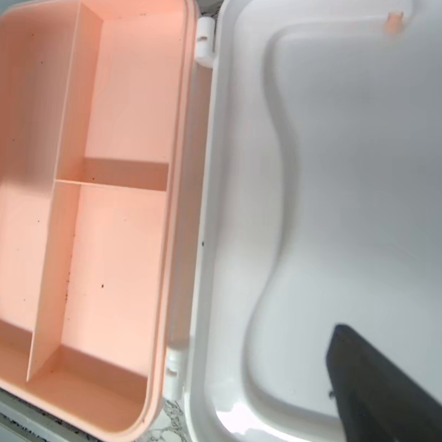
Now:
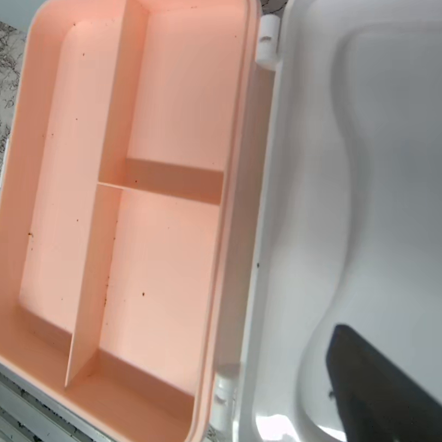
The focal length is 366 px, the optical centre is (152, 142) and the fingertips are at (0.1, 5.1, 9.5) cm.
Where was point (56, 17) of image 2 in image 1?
[14, 27]
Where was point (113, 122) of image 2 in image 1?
[70, 124]
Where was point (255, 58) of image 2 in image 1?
[194, 56]
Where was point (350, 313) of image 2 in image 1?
[289, 286]
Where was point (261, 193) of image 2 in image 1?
[204, 180]
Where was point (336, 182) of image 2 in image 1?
[270, 170]
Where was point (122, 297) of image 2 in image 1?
[82, 291]
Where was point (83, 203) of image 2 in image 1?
[43, 203]
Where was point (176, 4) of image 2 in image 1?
[125, 11]
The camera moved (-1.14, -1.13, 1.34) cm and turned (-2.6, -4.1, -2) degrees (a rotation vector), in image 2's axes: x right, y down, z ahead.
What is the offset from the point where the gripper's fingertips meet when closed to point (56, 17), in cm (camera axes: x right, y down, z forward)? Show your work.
Match in image 1: (14, 27)
Lens distortion: small, but non-square pixels can throw off triangulation
Depth ≈ 25.4 cm
Right of the camera ≈ -6.6 cm
Down from the camera ≈ -8.1 cm
From the fingertips = (right, down, depth) - fingertips = (-6.6, -8.1, 25.4) - (0.1, 5.1, 9.5) = (-6.7, -13.2, 15.9) cm
Between the fingers? no
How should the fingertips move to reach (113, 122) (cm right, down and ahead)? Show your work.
Match in image 1: (70, 124)
Lens distortion: small
Without the rotation = (70, 124) rotated by (2.6, 4.1, 2) degrees = (98, 105)
Parallax in y = 105 - 122 = -17 px
Pixels from centre = 105 - 142 = -37 px
Depth = (focal length × move down - pixels from centre × move ahead) / parallax = (366 × (-1.13) - (-37) × 1.34) / (-17) = (-413.58 - (-49.58)) / (-17) = -364 / (-17) = 21.4 cm
Right of the camera = (x - centre x) × depth / focal length = (113 - 152) × 21.4 / 366 = -2.3 cm
Down from the camera = (y - centre y) × depth / focal length = (122 - 142) × 21.4 / 366 = -1.2 cm
From the fingertips = (right, down, depth) - fingertips = (-2.3, -1.2, 21.4) - (0.1, 5.1, 9.5) = (-2.4, -6.3, 11.9) cm
Between the fingers? no
